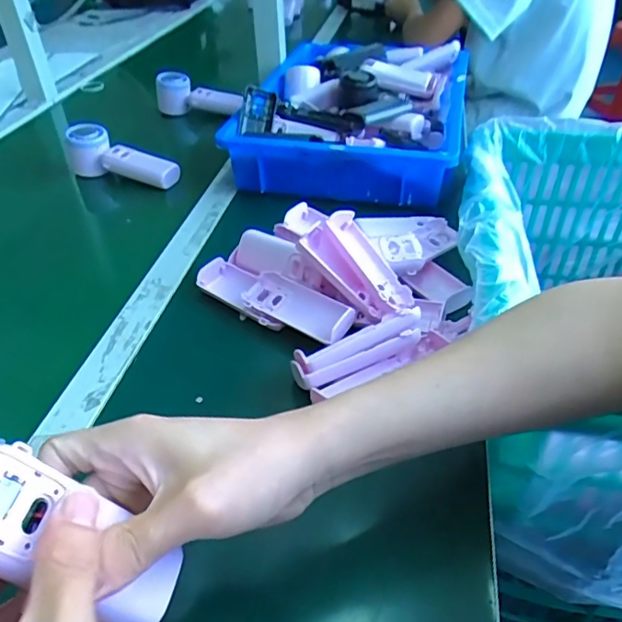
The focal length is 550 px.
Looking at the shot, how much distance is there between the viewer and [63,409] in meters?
0.44

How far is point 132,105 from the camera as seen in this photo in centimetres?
165.0

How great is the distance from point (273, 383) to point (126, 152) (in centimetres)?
42.6

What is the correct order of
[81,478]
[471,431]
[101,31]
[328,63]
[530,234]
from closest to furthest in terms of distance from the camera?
1. [81,478]
2. [471,431]
3. [530,234]
4. [328,63]
5. [101,31]

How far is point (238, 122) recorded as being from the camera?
0.70m

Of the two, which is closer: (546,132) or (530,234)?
(546,132)

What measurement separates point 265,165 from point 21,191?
62.1 centimetres

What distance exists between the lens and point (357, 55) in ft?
2.86

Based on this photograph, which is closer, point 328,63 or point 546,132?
point 546,132

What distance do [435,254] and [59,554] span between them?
451 millimetres

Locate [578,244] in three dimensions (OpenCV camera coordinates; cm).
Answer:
(37.0, -9.2, 75.7)

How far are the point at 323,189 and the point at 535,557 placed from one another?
44.5 centimetres

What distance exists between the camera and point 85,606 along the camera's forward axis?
0.18m

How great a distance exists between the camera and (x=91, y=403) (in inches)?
17.46

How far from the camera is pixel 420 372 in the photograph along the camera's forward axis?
30.8 cm

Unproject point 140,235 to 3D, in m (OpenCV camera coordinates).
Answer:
(-0.373, -0.166, 1.196)

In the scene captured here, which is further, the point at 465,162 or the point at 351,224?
the point at 465,162

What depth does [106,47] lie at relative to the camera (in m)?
1.37

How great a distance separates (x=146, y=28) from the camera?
1.39 m

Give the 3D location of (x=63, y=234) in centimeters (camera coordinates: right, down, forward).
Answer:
(-52.0, -16.1, 114.7)

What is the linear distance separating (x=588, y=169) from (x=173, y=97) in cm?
65.1

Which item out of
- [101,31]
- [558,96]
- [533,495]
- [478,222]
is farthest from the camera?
[101,31]

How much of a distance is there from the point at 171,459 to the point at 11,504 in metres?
0.06
